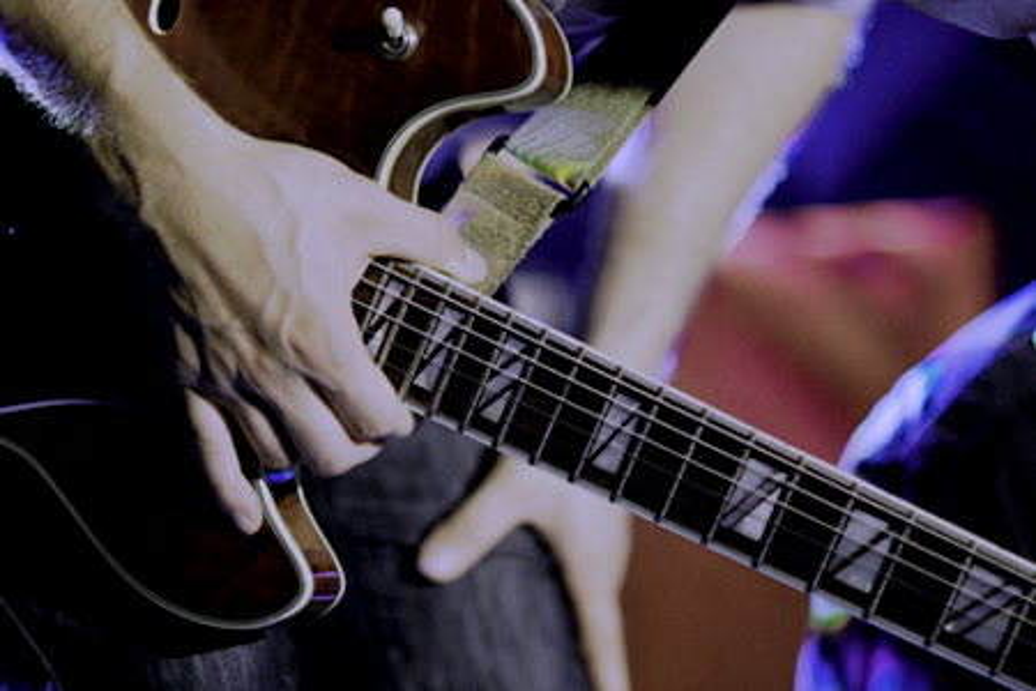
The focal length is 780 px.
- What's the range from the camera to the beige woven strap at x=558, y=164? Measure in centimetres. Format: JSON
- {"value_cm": 35.2}
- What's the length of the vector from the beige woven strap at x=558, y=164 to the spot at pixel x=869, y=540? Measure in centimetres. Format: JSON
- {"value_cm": 20.5}
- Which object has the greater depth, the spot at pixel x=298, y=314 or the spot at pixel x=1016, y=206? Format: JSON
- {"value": "spot at pixel x=1016, y=206"}
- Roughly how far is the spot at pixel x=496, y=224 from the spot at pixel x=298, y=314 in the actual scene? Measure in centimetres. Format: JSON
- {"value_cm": 10.1}
